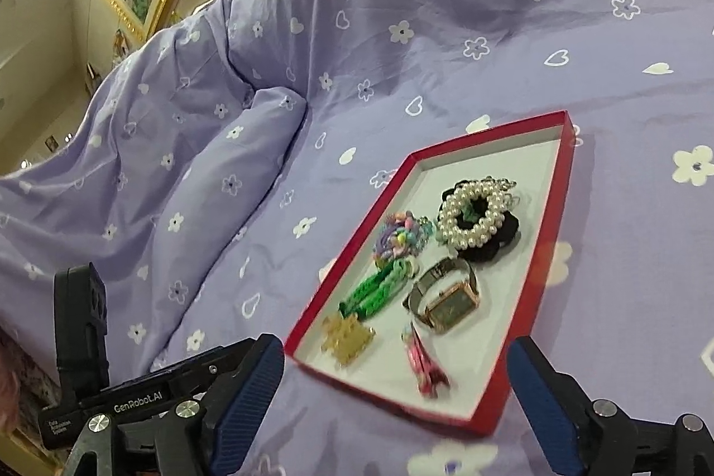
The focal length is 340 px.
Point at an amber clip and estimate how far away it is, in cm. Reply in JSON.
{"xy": [348, 339], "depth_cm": 26.5}
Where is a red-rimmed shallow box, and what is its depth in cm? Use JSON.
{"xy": [546, 255], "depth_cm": 20.9}
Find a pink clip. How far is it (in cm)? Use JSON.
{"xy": [427, 364], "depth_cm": 20.3}
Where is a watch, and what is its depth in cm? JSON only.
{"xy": [447, 301], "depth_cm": 22.6}
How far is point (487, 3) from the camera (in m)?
0.411
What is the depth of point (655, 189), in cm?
19.4
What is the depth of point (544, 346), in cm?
17.8
